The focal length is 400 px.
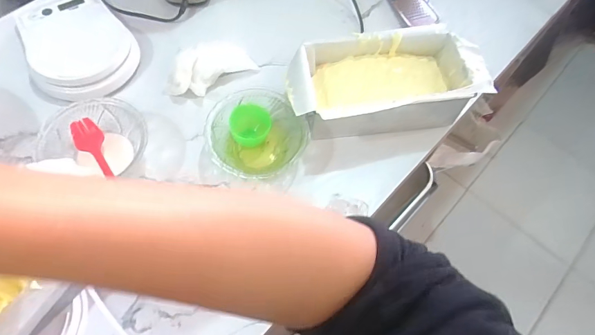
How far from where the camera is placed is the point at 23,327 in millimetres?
321

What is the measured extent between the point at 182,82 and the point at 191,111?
0.134 feet

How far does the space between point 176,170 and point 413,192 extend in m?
0.348

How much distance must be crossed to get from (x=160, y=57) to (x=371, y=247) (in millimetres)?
491

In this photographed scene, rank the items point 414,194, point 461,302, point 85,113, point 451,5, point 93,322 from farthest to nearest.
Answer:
point 451,5
point 414,194
point 85,113
point 93,322
point 461,302

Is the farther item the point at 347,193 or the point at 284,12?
the point at 284,12

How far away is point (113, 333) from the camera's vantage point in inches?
15.67

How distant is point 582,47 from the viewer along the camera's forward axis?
1812mm

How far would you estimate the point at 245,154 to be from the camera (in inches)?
20.84

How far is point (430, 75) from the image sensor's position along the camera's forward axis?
560 mm

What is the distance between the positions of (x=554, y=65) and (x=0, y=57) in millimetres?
2118

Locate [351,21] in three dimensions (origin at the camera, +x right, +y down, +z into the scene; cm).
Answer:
(8.8, -23.6, 64.7)

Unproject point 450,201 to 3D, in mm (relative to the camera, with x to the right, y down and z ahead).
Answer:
(575, 126, 1502)

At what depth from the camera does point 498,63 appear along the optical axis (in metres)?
0.621

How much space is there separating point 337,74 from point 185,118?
0.216 meters

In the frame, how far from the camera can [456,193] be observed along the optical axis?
1.503 metres

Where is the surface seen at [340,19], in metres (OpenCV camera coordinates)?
(0.070, -0.241, 0.649)

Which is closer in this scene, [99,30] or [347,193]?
[347,193]

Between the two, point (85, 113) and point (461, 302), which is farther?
point (85, 113)

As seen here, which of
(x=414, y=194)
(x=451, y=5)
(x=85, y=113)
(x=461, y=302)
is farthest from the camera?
(x=451, y=5)

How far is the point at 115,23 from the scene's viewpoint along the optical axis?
22.55 inches

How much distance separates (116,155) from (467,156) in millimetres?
800

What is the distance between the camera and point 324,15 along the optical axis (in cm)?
65.5
